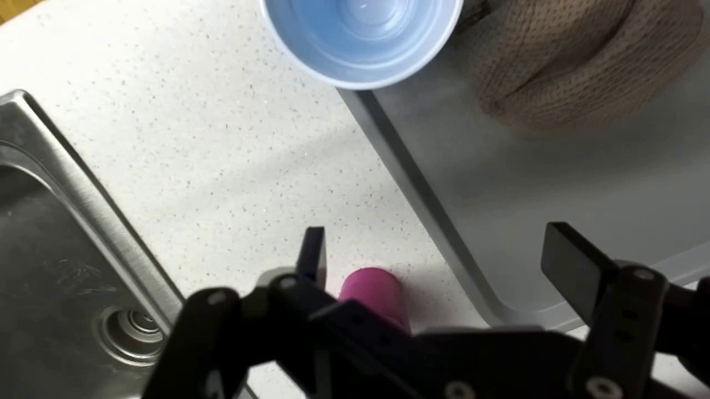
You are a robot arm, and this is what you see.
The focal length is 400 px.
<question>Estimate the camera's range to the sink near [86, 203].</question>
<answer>37 cm.</answer>
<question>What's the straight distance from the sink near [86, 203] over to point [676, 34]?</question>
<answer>45 cm.</answer>
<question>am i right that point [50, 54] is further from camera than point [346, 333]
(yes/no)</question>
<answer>Yes.</answer>
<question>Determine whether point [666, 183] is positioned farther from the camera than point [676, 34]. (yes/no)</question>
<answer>Yes.</answer>
